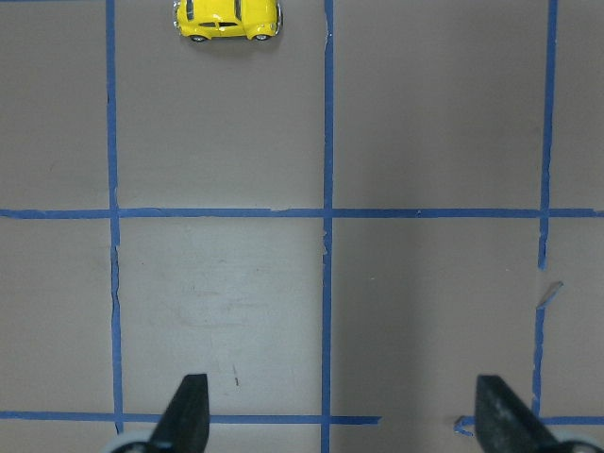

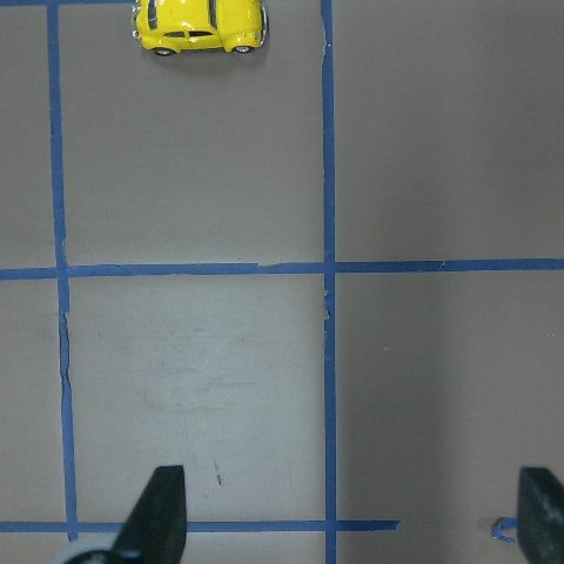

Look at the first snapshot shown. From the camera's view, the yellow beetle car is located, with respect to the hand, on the left.
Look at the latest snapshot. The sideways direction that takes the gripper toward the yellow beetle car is left.
